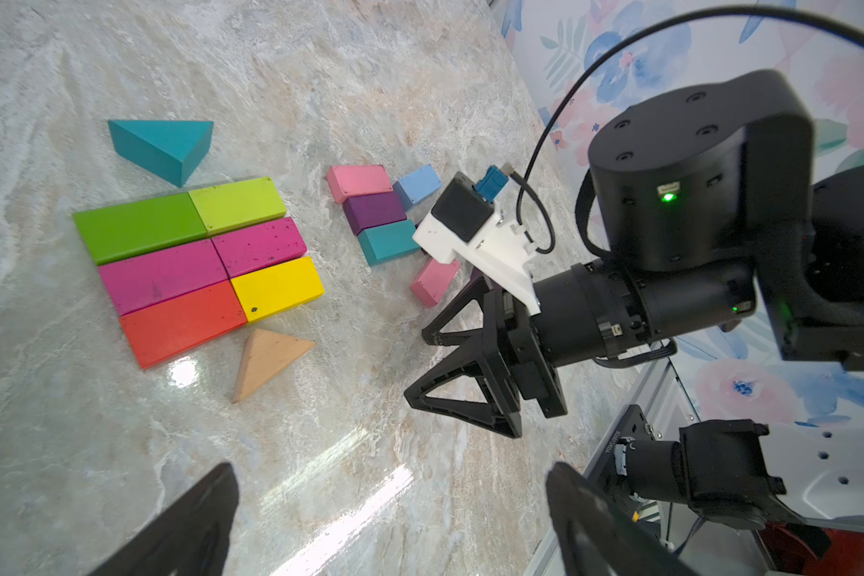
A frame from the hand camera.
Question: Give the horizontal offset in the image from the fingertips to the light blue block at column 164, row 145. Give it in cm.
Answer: 14.4 to the left

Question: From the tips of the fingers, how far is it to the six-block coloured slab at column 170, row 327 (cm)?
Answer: 16.4

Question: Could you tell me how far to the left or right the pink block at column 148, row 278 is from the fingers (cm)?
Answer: 14.4 to the left

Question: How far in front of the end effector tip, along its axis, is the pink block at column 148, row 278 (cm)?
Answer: 11.1

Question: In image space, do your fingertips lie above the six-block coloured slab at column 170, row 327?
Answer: no

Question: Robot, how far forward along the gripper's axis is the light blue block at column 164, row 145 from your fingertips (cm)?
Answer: 15.8

